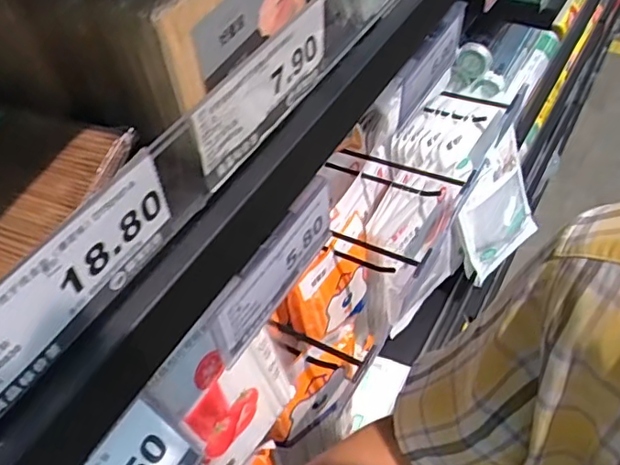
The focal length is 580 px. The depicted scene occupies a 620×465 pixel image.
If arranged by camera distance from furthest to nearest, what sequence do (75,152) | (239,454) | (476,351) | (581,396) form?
1. (239,454)
2. (476,351)
3. (581,396)
4. (75,152)

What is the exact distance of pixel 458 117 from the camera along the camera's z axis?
85.3cm

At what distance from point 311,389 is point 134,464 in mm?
442

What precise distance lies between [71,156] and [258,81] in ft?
0.25

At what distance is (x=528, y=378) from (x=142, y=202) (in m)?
0.24

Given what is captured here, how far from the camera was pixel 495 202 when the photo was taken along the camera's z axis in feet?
2.96

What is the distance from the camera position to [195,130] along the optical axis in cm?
20.6

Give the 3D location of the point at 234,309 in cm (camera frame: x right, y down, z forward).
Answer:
(-3.4, 3.5, 26.7)

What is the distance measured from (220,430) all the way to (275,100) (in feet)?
1.08

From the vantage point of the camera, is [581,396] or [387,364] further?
[387,364]

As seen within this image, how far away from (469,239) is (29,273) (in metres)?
0.81

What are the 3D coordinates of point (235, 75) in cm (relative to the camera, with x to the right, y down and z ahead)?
(-2.7, -5.8, 21.5)

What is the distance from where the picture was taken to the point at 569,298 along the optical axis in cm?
27.7

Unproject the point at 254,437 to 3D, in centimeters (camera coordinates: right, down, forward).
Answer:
(-5.2, 18.9, 53.7)

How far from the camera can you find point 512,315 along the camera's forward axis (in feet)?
1.03

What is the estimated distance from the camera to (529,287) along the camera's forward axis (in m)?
0.30

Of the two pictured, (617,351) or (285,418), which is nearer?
(617,351)

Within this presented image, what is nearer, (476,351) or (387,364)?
(476,351)

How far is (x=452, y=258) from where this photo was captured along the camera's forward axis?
94.4cm

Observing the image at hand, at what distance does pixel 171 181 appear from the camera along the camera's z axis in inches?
9.24

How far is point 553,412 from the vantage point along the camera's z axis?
0.30 metres

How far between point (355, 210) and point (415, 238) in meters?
0.09

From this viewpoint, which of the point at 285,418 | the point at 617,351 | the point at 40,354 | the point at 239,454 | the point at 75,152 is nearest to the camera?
the point at 40,354
